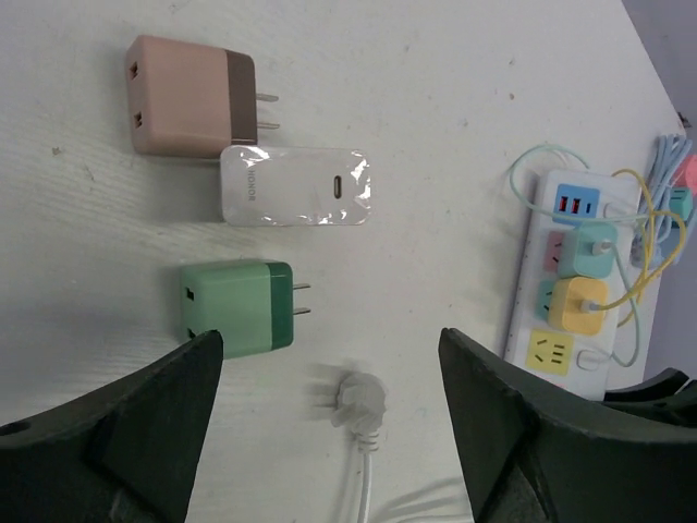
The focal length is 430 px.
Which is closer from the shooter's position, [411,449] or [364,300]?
[364,300]

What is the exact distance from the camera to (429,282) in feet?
0.992

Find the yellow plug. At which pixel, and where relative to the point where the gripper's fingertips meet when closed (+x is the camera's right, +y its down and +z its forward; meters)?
(575, 306), offset (0.175, 0.007, 0.171)

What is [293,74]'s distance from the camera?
21.6 centimetres

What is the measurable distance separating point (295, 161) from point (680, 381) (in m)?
0.388

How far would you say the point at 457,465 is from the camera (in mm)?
349

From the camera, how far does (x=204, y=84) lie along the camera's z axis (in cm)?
16.1

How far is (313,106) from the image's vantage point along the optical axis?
0.225m

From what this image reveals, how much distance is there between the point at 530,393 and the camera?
0.288 feet

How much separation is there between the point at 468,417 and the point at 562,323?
24.4cm

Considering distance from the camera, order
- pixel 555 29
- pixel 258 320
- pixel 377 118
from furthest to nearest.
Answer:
pixel 555 29
pixel 377 118
pixel 258 320

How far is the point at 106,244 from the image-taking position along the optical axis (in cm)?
16.8

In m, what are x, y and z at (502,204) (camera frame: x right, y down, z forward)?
(0.123, -0.051, 0.355)

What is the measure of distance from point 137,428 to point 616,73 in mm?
594

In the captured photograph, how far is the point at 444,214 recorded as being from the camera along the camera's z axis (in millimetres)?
306

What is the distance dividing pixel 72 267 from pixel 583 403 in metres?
0.175

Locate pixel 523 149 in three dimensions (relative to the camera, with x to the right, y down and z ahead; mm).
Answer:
(147, -101, 369)

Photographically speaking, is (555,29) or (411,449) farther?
(555,29)
